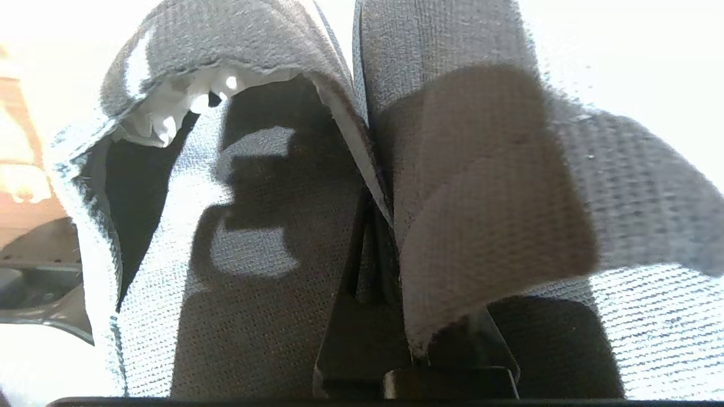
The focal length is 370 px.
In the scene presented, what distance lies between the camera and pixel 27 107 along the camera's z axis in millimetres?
437

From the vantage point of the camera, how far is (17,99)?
433mm

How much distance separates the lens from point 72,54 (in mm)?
416

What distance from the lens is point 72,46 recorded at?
1.353 ft

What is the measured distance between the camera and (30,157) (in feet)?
1.507

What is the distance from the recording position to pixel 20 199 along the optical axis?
1.578 ft

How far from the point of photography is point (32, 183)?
1.552 ft

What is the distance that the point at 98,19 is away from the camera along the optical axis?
1.319ft
